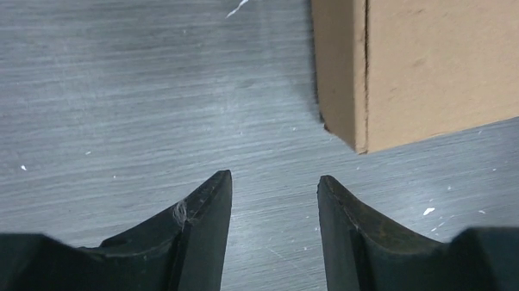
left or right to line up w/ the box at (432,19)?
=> Confirmed: right.
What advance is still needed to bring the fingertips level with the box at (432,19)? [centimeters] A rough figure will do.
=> Around 5 cm forward.
